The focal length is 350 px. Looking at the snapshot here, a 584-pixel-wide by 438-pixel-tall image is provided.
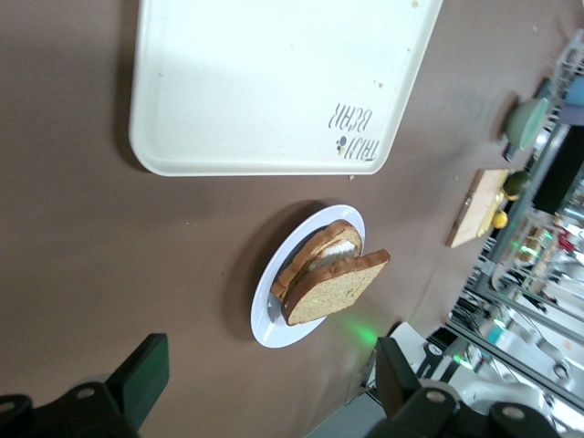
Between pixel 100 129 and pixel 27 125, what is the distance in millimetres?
42

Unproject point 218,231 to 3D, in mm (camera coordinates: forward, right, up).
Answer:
(365, -79, -9)

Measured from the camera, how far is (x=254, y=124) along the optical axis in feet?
1.105

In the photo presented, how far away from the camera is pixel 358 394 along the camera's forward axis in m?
1.018

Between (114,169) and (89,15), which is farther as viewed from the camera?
(114,169)

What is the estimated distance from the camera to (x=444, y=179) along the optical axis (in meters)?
0.774

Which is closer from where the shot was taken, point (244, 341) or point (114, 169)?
point (114, 169)

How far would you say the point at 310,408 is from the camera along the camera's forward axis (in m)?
0.786

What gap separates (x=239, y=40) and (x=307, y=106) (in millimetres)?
110

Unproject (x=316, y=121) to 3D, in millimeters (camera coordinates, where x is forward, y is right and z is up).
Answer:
(397, 24, 114)

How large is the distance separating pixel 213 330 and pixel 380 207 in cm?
34.3

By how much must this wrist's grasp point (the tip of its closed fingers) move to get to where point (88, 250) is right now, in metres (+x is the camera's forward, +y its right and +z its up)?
(0.111, -0.152, 0.041)

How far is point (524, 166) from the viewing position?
134.5cm

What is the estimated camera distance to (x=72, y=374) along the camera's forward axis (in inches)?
12.29

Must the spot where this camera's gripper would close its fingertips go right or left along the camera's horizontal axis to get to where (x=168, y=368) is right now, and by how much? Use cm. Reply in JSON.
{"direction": "left", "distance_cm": 4.4}

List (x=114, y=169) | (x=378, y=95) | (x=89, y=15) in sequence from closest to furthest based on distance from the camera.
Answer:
(x=89, y=15)
(x=114, y=169)
(x=378, y=95)

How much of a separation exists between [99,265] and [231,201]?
5.23 inches

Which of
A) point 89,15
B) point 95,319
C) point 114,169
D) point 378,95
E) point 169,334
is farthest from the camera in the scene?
point 378,95

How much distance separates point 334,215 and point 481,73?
46.9 centimetres

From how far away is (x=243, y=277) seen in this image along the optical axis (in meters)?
0.426

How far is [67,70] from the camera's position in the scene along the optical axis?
0.218m

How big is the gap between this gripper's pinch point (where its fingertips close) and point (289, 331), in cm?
36.0

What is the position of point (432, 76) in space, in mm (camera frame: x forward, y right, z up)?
(544, 212, 227)

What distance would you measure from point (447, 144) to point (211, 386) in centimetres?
60.7

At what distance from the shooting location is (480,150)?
871 millimetres

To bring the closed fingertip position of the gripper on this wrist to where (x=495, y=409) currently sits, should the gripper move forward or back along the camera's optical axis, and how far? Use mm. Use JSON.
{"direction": "back", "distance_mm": 65}
